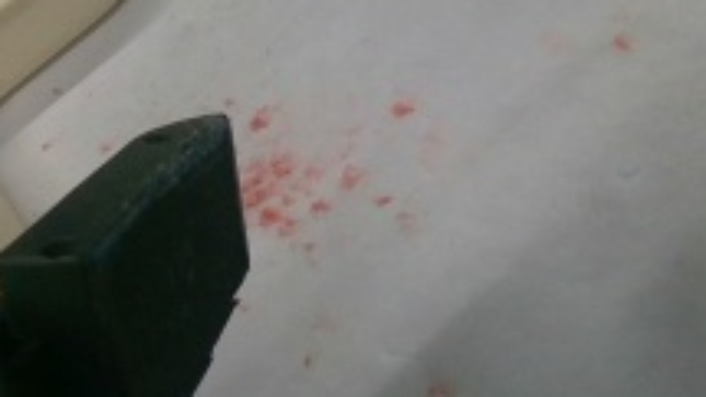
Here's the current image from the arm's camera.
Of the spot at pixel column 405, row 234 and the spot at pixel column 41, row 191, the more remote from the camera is the spot at pixel column 41, row 191.
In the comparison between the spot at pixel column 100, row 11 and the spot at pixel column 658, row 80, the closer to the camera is the spot at pixel column 658, row 80.
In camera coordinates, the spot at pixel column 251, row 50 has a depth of 170 mm.
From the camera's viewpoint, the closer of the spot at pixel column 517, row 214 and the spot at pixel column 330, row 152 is the spot at pixel column 517, row 214.
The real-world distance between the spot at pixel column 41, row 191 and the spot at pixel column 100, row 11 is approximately 51 mm.
